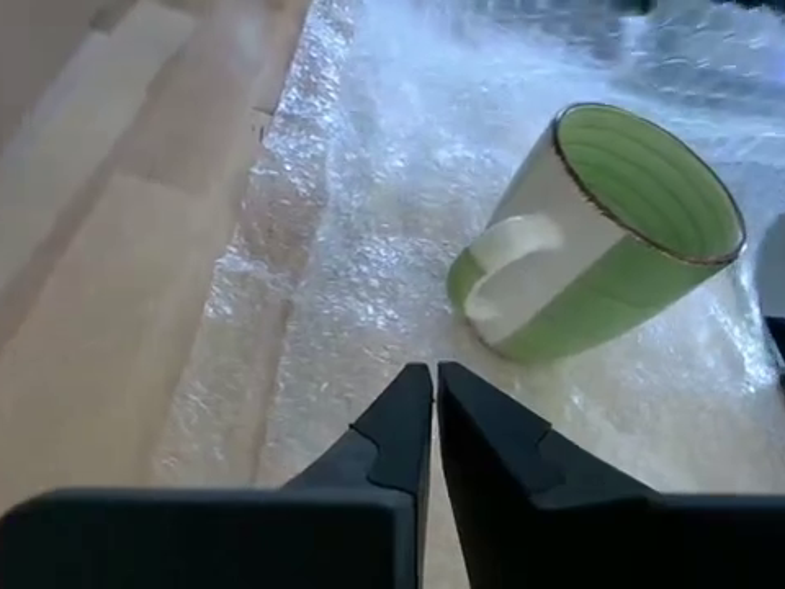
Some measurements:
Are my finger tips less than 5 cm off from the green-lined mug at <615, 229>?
no
